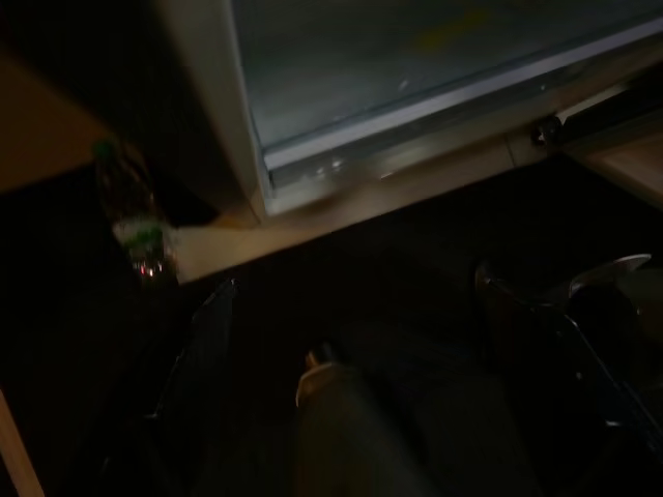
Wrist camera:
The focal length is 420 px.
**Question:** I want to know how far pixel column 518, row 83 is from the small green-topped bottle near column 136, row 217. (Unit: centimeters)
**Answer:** 49

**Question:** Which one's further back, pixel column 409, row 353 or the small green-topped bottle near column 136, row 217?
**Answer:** pixel column 409, row 353

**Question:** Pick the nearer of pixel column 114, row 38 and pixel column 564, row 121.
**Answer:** pixel column 114, row 38

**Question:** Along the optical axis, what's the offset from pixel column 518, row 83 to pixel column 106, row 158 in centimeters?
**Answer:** 23

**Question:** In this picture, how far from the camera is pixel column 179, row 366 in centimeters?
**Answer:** 7

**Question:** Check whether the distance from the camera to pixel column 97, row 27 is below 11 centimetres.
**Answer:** Yes.

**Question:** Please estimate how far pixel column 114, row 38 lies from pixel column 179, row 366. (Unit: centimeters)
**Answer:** 6

